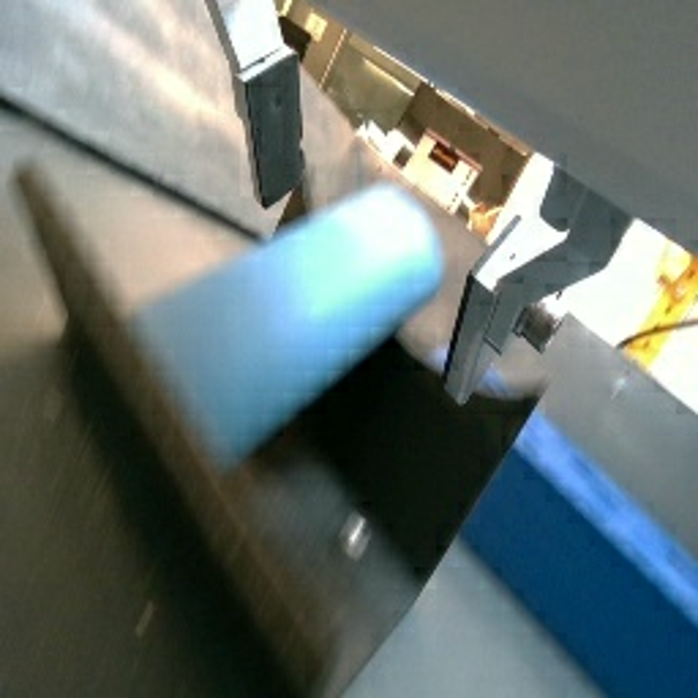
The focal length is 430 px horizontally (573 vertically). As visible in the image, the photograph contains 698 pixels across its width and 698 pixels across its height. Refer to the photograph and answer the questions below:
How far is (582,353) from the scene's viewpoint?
20.48 inches

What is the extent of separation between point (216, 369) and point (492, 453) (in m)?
0.092

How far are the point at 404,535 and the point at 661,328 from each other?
523 millimetres

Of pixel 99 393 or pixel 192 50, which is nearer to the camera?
pixel 99 393

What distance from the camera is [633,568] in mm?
192

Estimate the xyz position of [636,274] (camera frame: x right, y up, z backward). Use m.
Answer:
(0.408, 0.078, -0.581)

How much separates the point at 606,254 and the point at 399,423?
8.5 centimetres

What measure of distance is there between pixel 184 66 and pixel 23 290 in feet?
0.904

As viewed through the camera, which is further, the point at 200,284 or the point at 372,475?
the point at 372,475

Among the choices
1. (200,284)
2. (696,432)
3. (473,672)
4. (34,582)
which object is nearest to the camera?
(34,582)

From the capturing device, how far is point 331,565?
13.0 centimetres

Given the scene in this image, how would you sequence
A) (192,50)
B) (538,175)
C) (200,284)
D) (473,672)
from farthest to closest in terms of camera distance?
(538,175) > (192,50) > (473,672) > (200,284)

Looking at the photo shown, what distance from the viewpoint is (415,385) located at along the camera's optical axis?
0.509 feet

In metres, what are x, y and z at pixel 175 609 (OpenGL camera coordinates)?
(-0.037, -0.044, -0.095)

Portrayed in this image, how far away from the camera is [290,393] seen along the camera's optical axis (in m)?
0.115

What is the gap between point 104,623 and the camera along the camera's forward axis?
84 millimetres

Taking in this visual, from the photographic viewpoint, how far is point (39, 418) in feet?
0.355

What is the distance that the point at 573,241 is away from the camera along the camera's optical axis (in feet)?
0.297

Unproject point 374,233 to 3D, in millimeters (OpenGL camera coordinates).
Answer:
(11, 29, -143)

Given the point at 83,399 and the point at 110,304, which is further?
the point at 83,399

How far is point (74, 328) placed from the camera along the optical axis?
0.137 m

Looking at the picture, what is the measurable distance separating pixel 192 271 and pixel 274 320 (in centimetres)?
15.9

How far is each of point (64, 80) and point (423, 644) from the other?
1.021 feet
